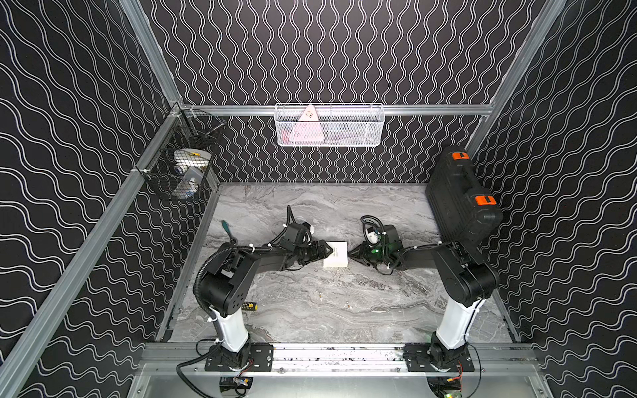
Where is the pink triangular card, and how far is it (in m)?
(309, 128), 0.879 m
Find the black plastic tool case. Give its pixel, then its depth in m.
(453, 190), 0.927 m
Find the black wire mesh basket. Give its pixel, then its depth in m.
(180, 165), 0.840 m
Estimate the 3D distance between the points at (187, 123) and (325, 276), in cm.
79.7
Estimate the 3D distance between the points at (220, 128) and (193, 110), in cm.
11.6
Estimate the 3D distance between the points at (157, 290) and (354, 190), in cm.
88.8
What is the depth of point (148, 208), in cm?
79.4
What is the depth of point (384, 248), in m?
0.81
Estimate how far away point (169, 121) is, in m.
0.88
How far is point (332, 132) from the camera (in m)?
0.97
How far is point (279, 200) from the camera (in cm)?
116.9
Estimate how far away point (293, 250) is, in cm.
77.3
